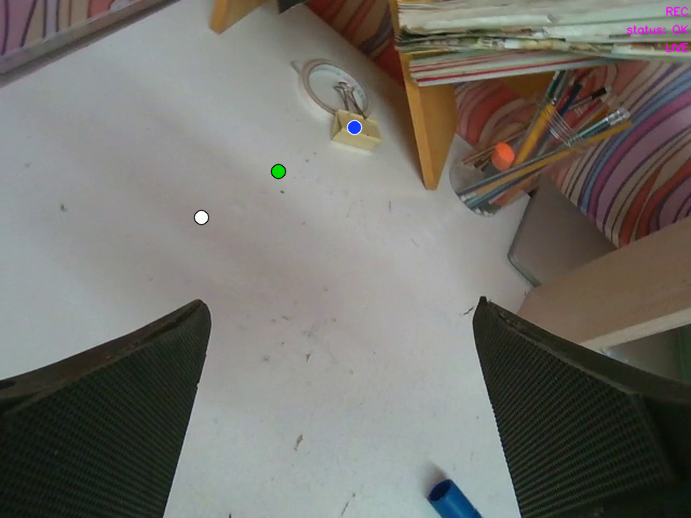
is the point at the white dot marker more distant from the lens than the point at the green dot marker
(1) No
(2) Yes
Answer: 1
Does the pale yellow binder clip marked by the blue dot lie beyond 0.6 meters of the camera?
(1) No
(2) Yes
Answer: 1
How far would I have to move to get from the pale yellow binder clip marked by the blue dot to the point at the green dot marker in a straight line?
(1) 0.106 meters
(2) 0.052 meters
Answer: 1
